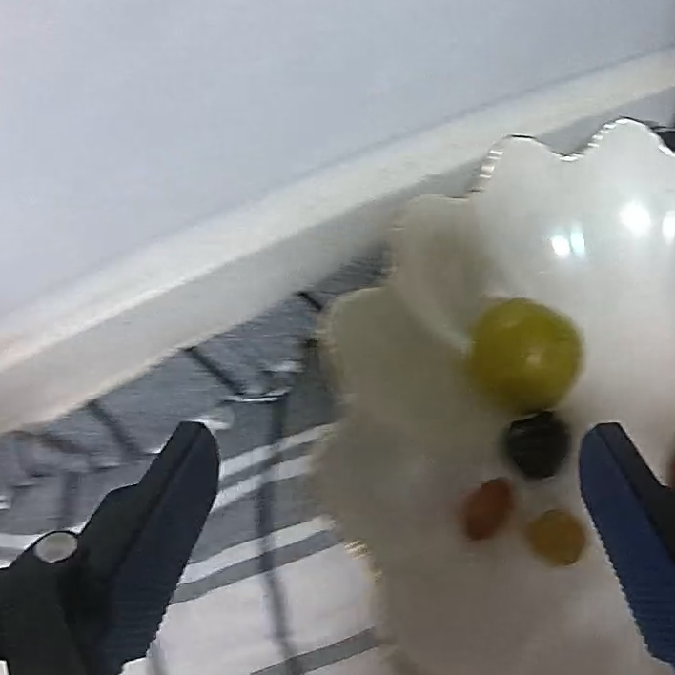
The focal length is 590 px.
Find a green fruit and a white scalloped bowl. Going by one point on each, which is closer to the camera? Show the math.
Green fruit: pixel (524, 354), depth ≈ 22.5 cm
White scalloped bowl: pixel (635, 237), depth ≈ 28.0 cm
Comparison: 22.5 < 28.0
Closer to the camera: green fruit
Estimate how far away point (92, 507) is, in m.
0.248
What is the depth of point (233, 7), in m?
0.212
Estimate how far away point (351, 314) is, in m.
0.222
